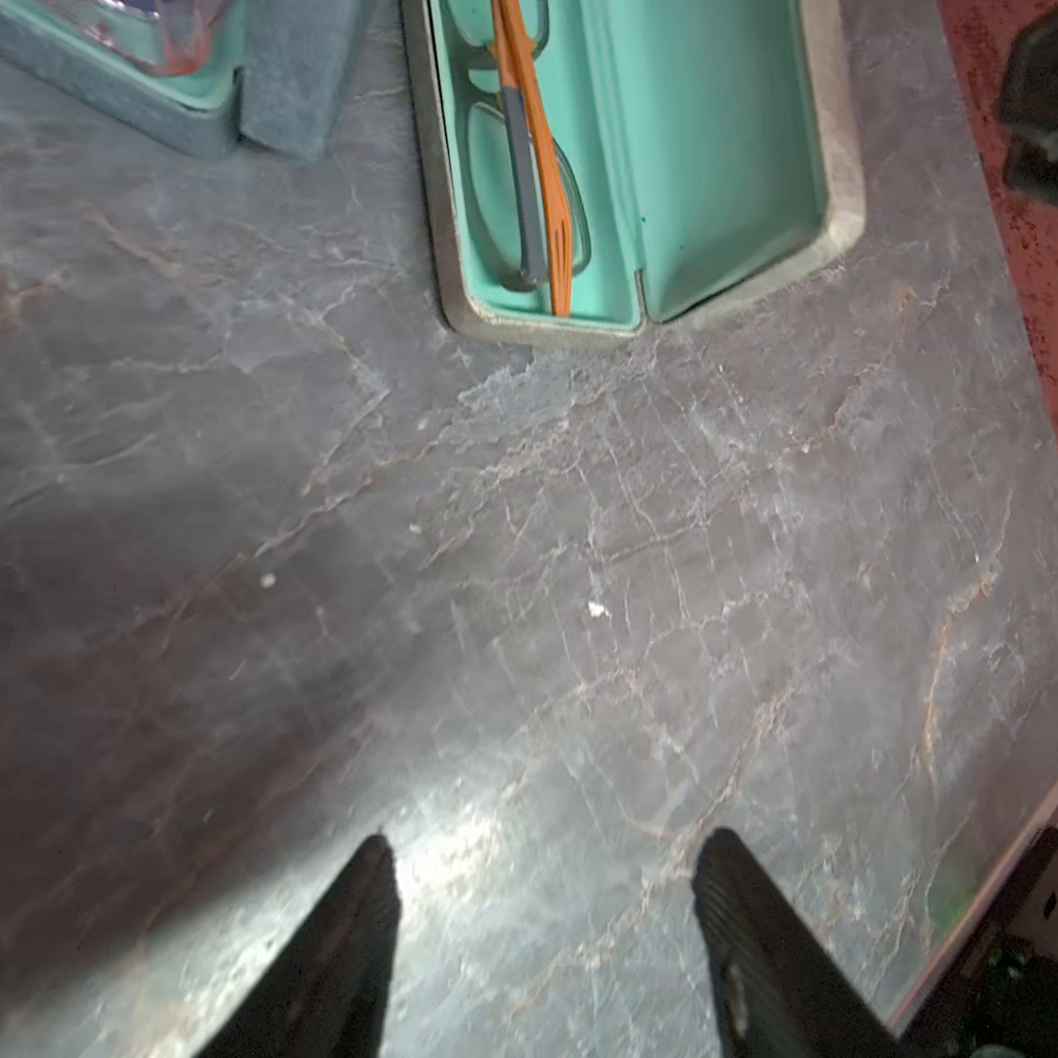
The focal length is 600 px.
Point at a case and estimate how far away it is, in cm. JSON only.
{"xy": [700, 112], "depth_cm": 17.2}
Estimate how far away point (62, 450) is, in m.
0.127
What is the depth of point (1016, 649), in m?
0.329
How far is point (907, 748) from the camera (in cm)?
26.6
